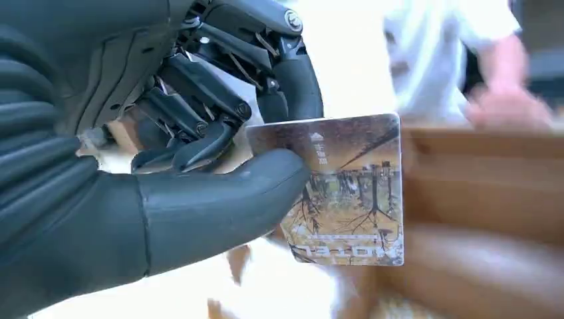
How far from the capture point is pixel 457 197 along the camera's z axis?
6.72 inches

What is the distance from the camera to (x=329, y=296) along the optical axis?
7.35 inches

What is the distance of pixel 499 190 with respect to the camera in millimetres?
154

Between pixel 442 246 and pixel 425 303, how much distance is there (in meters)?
0.039

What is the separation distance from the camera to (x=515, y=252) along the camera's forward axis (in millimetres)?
163

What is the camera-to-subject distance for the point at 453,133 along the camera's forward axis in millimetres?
181

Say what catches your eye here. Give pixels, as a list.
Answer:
- yellow-brown printed card (352, 193)

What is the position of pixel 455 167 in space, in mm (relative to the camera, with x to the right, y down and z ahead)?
(114, 4, 187)

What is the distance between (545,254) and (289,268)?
0.153m

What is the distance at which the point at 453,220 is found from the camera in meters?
0.180

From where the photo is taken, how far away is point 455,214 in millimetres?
177

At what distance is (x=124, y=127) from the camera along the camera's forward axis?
90.6cm

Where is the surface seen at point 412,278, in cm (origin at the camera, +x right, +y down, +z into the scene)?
(7.2, 6.5, 15.7)

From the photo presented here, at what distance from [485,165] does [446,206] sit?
3.5 centimetres

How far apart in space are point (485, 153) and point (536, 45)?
305.5cm
